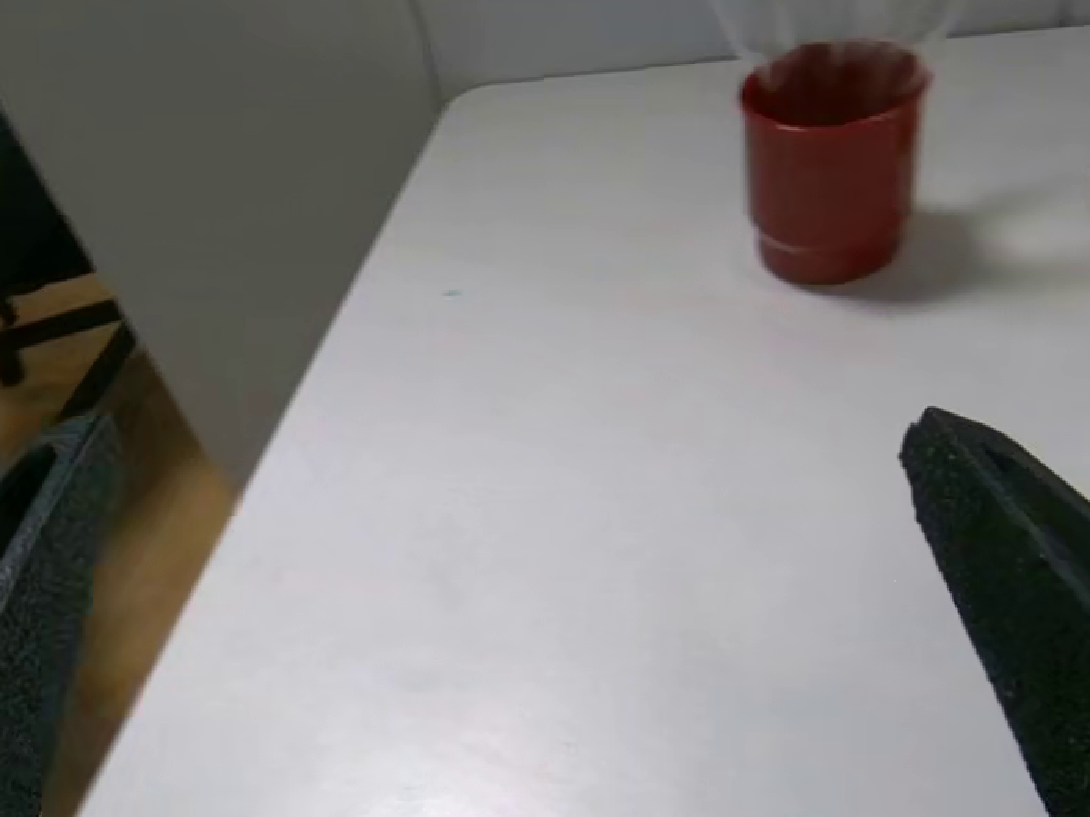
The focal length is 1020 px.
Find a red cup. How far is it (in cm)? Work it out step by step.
Pixel: (802, 151)
Edge pixels: (835, 44), (835, 283)
Size in pixels = 283 − 44 = 239 px
Physical size ≈ 11.1 cm
Distance = focal length × physical size ÷ size in pixels = 1020 × 11.1 ÷ 239 = 47.4 cm
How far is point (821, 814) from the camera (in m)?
0.328
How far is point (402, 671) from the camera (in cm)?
40.8
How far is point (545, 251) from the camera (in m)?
0.569
